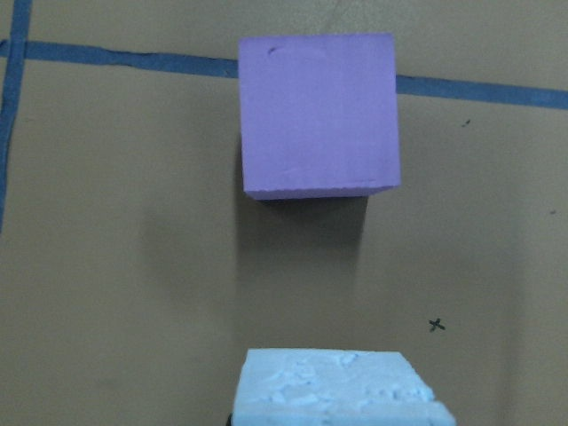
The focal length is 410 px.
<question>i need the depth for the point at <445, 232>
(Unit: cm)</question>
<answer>21.7 cm</answer>
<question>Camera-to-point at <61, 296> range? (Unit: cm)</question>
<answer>21.3 cm</answer>
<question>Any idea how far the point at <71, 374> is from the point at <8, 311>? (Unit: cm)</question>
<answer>4.6 cm</answer>
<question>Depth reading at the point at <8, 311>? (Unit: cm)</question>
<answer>21.2 cm</answer>
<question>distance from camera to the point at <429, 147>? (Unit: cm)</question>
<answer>21.9 cm</answer>
